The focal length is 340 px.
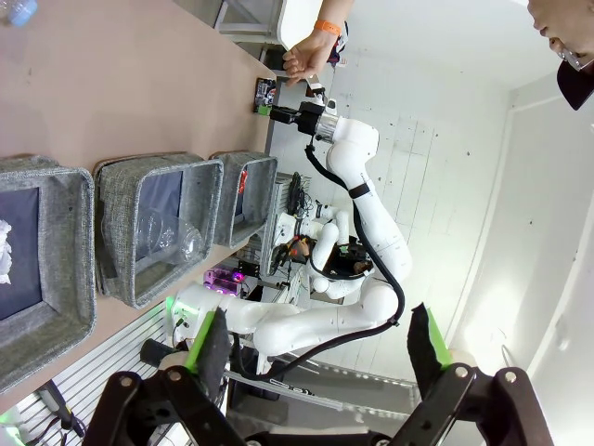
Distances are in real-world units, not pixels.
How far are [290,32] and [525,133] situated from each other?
2.591m

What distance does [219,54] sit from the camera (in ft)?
2.195

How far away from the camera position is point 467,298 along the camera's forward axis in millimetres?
3471

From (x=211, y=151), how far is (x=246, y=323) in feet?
1.703

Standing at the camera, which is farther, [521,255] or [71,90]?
[521,255]

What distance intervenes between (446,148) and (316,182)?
144.4cm

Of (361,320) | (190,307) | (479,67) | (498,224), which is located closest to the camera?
(361,320)

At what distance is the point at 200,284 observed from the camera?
3.612ft

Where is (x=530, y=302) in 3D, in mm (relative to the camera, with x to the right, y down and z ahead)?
(1781, 575, 2129)

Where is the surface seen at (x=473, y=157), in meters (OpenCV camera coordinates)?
(1.823, -0.732, 3.154)

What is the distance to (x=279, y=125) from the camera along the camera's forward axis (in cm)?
354.8

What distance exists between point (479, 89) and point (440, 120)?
56.6cm

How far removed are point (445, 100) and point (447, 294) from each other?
2.125m

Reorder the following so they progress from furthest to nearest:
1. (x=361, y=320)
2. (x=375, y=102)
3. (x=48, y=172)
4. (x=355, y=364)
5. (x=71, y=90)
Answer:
(x=355, y=364) → (x=375, y=102) → (x=361, y=320) → (x=71, y=90) → (x=48, y=172)

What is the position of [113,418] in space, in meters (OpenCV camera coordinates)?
(-0.053, 0.054, 0.075)

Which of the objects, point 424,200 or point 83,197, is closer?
point 83,197

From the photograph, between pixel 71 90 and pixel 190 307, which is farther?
pixel 190 307

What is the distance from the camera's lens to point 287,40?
3.518 ft

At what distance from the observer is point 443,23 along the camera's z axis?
197.9cm

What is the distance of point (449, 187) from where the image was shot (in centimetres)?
329.2

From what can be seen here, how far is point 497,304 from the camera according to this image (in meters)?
2.694

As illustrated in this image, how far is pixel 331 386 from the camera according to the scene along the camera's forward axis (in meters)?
3.891

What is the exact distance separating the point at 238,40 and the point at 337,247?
1301 mm
